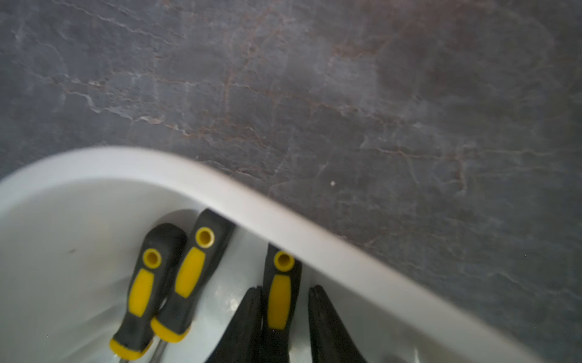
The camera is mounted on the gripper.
Q: Relative to the gripper, where exactly is the black-and-yellow-handled file located at x=164, y=241: left/right, above/below, ahead/behind? No need to be exact.
A: left by 53 millimeters / up by 26 millimeters / forward by 5 millimeters
